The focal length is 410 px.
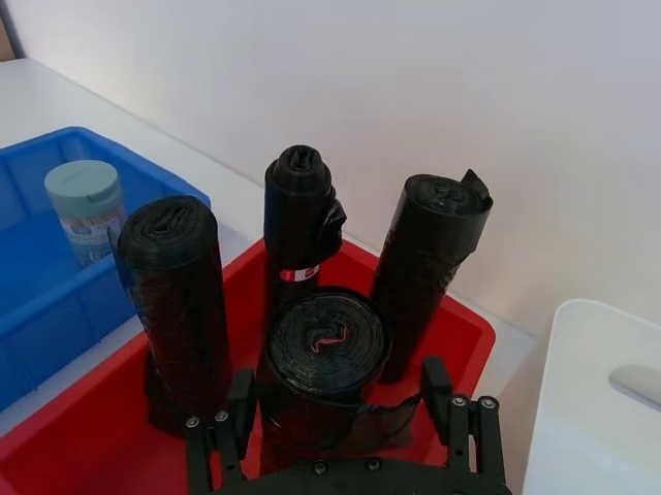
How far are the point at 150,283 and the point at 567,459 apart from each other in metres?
0.30

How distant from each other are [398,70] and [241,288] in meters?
0.20

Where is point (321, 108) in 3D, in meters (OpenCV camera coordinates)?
(-0.006, -0.128, 0.372)

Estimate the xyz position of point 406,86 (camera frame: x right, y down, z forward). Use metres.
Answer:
(0.061, -0.126, 0.315)

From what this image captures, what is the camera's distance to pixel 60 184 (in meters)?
0.30

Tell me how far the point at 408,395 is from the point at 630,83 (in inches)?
9.78

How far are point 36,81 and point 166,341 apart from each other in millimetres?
580

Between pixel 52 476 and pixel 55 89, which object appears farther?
pixel 55 89

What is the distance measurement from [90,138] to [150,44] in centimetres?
15.5

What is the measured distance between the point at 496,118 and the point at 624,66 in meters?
0.08

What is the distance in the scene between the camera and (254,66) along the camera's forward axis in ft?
1.28

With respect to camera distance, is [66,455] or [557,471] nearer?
[66,455]

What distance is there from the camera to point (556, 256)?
1.047 ft

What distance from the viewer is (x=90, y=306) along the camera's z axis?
0.901ft

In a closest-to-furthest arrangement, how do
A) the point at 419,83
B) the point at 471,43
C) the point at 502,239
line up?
the point at 471,43 < the point at 419,83 < the point at 502,239

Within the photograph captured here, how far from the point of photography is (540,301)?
13.72 inches

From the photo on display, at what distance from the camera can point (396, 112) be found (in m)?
0.33

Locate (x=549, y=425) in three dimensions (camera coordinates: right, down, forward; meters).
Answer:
(0.164, 0.132, 0.298)

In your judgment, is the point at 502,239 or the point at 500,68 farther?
the point at 502,239

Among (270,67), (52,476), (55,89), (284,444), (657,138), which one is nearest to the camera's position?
(284,444)

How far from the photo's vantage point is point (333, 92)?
14.00 inches

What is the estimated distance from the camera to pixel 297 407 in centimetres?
13.7

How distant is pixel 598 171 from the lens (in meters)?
0.27
